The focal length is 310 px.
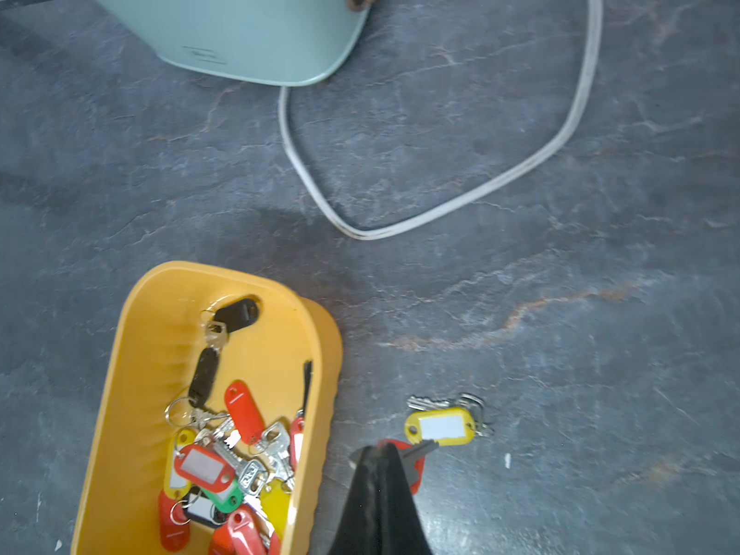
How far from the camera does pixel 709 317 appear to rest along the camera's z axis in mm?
177

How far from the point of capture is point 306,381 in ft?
0.81

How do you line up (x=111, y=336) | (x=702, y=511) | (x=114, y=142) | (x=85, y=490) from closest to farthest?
(x=702, y=511) → (x=85, y=490) → (x=111, y=336) → (x=114, y=142)

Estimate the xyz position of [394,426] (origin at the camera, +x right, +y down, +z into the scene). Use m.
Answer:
(0.018, 0.102, 0.227)

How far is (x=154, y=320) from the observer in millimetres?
249

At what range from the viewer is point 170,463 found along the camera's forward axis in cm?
27.2

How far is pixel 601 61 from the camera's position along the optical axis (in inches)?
8.14

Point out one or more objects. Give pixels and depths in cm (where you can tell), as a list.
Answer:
- toaster [241, 39]: 23.8 cm
- box [146, 385]: 25.3 cm
- yellow key [443, 425]: 21.3 cm
- red key [418, 465]

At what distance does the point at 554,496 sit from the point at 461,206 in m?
0.19

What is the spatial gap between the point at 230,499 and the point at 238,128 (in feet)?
0.99

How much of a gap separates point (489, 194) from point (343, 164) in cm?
12.0

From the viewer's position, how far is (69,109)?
379mm

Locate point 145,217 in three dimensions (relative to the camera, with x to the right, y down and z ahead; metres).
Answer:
(-0.228, -0.057, 0.324)

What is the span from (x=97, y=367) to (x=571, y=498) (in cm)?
42.7

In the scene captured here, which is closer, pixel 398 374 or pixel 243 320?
pixel 398 374

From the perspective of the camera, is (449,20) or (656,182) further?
(449,20)

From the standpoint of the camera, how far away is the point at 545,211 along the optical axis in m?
0.21

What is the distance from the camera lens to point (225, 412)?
0.889ft
